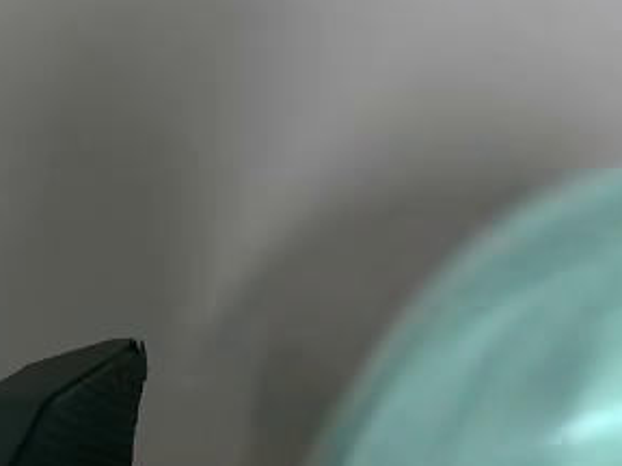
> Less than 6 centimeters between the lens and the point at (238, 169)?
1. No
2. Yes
1
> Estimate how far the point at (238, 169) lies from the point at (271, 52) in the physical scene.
0.024 meters
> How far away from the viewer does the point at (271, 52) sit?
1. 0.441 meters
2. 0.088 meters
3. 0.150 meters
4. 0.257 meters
3
